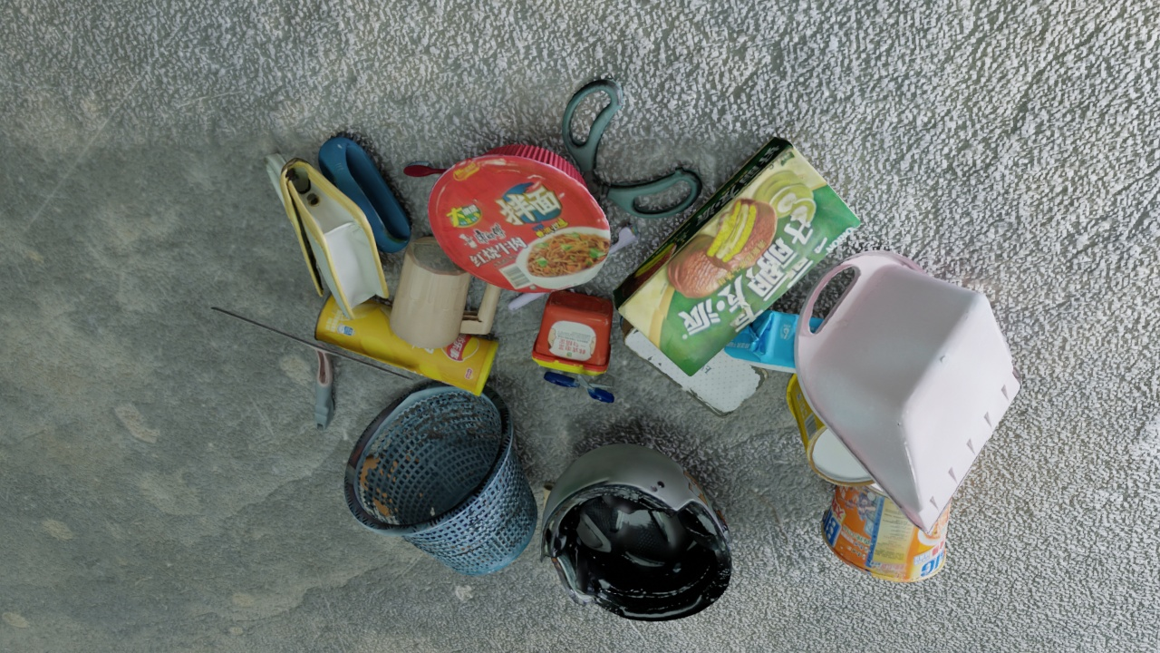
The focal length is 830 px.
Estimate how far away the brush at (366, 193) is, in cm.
90.8
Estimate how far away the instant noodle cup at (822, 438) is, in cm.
96.9
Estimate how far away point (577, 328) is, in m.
0.932
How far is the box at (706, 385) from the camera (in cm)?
96.5
